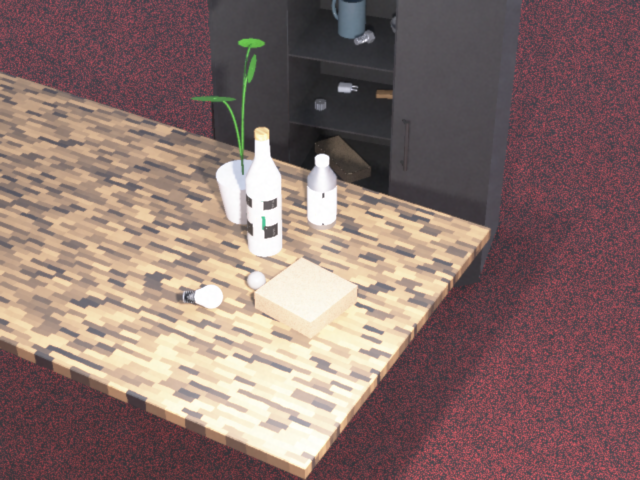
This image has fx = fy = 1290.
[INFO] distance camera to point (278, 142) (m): 3.79
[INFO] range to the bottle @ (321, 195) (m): 2.86
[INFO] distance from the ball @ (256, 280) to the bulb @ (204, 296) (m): 0.12
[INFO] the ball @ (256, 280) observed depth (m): 2.72
